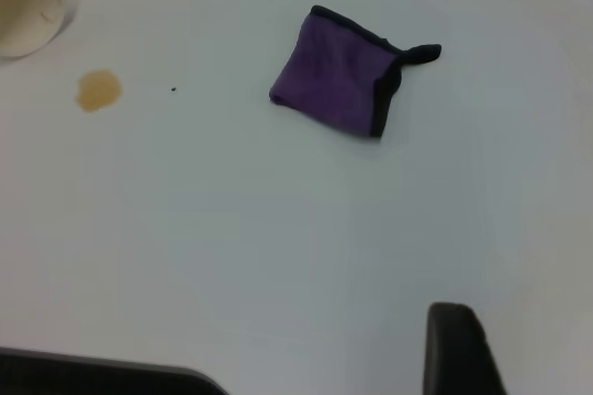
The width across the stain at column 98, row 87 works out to 41 mm.
